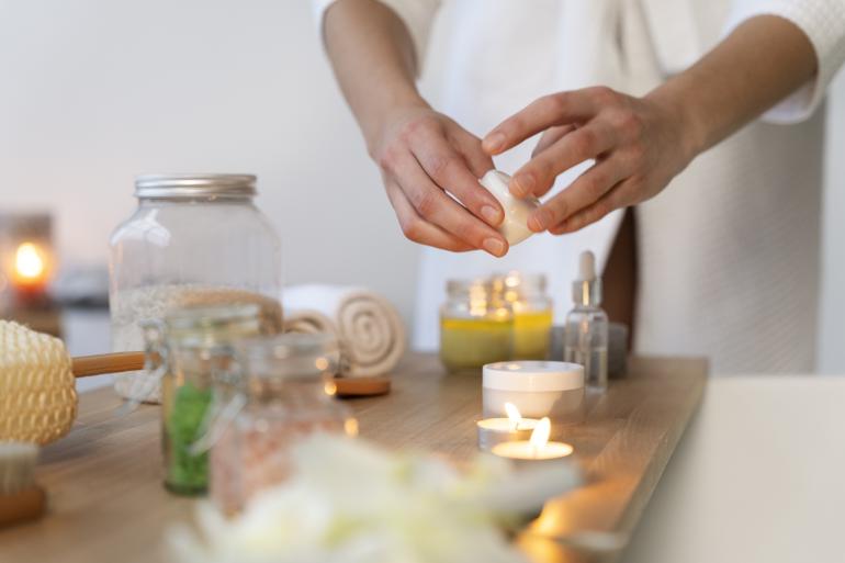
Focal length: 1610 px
For the small glass jar with green contents at <193, 381> and the surface at <798, 318>, whose distance to the camera is larger?

The surface at <798, 318>.

Check which of the glass jar with pink salt at <273, 413> and the rolled white towel at <351, 325> is farther from the camera.

The rolled white towel.

Tell me how far into the scene the large glass jar at <189, 256> sits, measured from the camera. Roughly is fine.

111 centimetres.

What is the depth value of the dropper bottle? Roughly is fine.

116 centimetres.

Next: the surface at <779, 469> or the surface at <629, 265>, which is closer to the camera?

The surface at <779, 469>.

How far away does the glass jar lid at <194, 186> sit from the point where this was shot? Roughly is fine.

109 centimetres.

Work out how far the surface at <663, 153> is from the camera's viewpoint. Roughly is fine.

115 centimetres.

